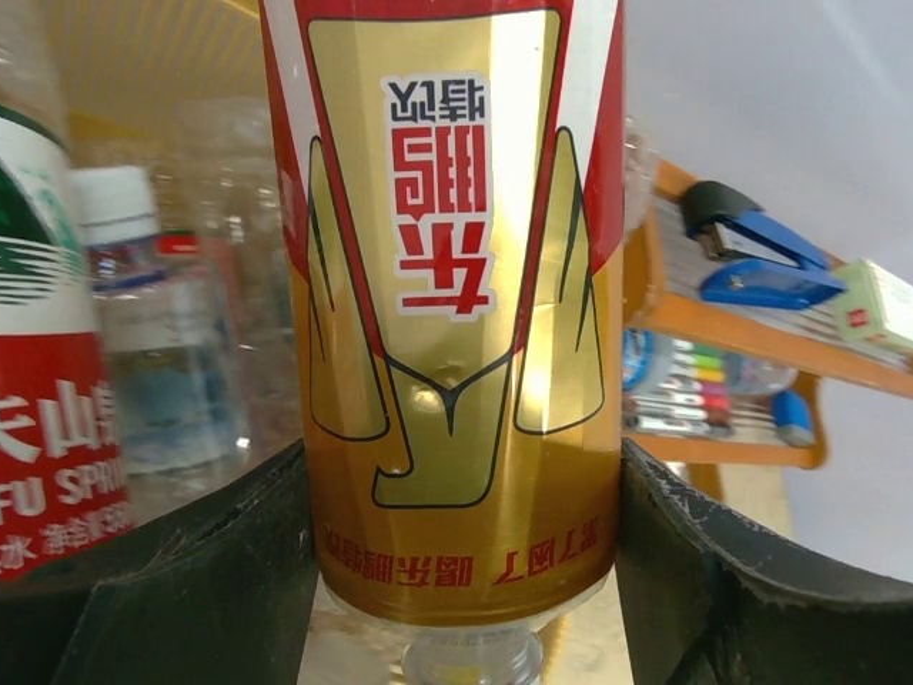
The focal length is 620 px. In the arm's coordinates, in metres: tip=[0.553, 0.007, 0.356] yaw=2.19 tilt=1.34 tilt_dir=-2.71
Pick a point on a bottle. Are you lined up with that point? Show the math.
Bottle: at (157, 298)
Going straight down, the gripper lands at: (470, 448)
Offset right in the image: about -0.068 m
Offset up in the image: about 0.040 m
Image right, in the arm's axes = (cos(yaw), sin(yaw)) = (cos(2.19), sin(2.19)) = (-0.580, 0.814)
Image up, in the arm's axes = (-sin(yaw), cos(yaw)) = (-0.814, -0.580)
Move = offset right * image right + offset up * image up = -0.068 * (-0.580, 0.814) + 0.040 * (-0.814, -0.580) = (0.007, -0.079) m
Target = tip + move = (0.553, 0.007) + (0.007, -0.079) = (0.560, -0.072) m
Length of the move = sqrt(0.007^2 + (-0.079)^2) = 0.079 m
Lined up (within 0.02 m)? 0.079 >= 0.02, so no
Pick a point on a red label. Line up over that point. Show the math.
Red label: at (6, 488)
Going straight down, the gripper lands at: (470, 448)
Offset right in the image: about -0.086 m
Offset up in the image: about -0.020 m
Image right, in the arm's axes = (cos(yaw), sin(yaw)) = (cos(2.19), sin(2.19)) = (-0.580, 0.814)
Image up, in the arm's axes = (-sin(yaw), cos(yaw)) = (-0.814, -0.580)
Move = offset right * image right + offset up * image up = -0.086 * (-0.580, 0.814) + (-0.020) * (-0.814, -0.580) = (0.066, -0.058) m
Target = tip + move = (0.553, 0.007) + (0.066, -0.058) = (0.619, -0.051) m
Length of the move = sqrt(0.066^2 + (-0.058)^2) = 0.088 m
Lined up before moving (within 0.02 m)? 0.088 >= 0.02, so no
